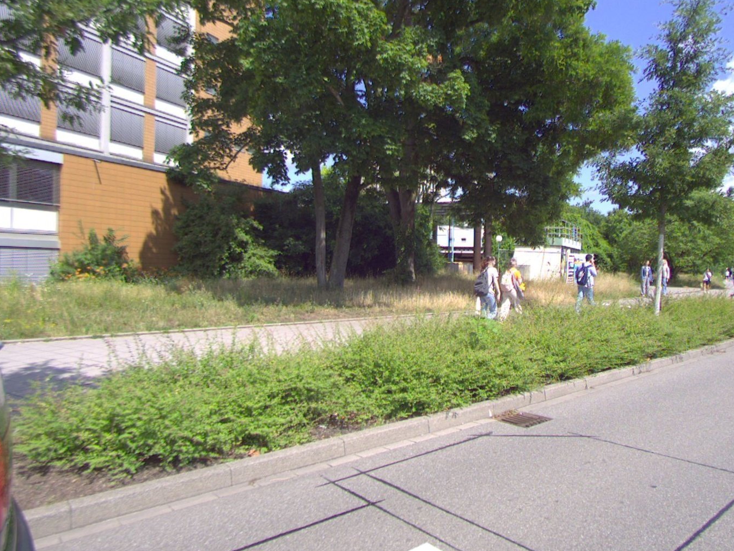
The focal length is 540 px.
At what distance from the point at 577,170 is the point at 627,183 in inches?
352

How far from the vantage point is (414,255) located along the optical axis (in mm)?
27369

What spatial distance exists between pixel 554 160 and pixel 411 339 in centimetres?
1437

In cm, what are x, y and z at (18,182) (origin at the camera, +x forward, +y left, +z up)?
(1865, 1158, 298)

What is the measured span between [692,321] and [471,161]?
757 centimetres

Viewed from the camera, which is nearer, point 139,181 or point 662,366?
point 662,366

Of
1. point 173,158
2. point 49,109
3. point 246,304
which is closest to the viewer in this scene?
point 49,109

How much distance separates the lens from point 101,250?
19.5m

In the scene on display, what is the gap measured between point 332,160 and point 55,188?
1216 centimetres

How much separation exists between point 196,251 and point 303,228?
586 cm

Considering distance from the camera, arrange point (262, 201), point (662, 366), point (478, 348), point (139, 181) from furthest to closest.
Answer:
point (262, 201), point (139, 181), point (662, 366), point (478, 348)

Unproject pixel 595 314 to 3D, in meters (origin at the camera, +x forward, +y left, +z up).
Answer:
(8.13, -3.52, -0.58)

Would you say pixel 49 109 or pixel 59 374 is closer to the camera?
pixel 49 109

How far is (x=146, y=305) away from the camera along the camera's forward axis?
11813mm

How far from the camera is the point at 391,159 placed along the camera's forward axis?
1364 cm

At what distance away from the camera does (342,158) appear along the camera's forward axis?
1302 centimetres

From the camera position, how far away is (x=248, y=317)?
11.7m

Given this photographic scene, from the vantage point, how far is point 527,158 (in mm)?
15840

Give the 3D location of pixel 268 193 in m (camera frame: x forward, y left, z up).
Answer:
(28.55, 5.14, 4.14)

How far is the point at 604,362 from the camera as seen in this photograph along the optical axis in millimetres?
7768

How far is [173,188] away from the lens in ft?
77.0

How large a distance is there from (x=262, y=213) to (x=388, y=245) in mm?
6427

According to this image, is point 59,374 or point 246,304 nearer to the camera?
point 59,374
